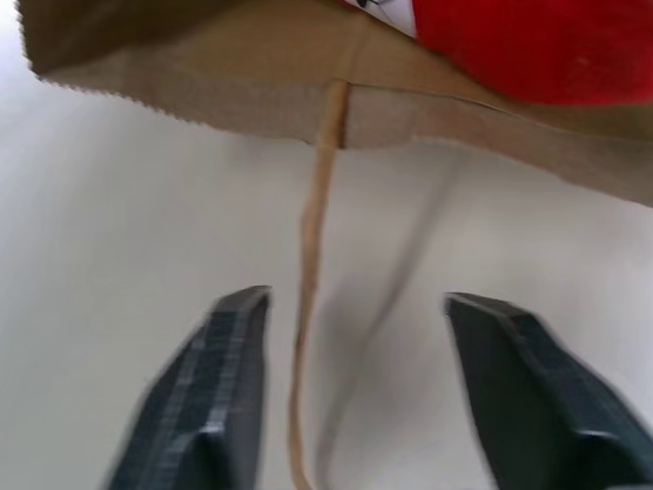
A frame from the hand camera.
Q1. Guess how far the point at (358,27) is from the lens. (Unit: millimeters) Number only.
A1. 118

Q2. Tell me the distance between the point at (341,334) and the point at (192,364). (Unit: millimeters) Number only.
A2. 59

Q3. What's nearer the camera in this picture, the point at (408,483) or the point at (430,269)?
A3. point at (408,483)

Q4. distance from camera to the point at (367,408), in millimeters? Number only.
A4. 111

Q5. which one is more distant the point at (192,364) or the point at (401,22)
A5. point at (401,22)

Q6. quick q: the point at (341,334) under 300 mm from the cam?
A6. yep

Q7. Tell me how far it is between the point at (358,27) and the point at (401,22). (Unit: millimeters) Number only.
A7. 15

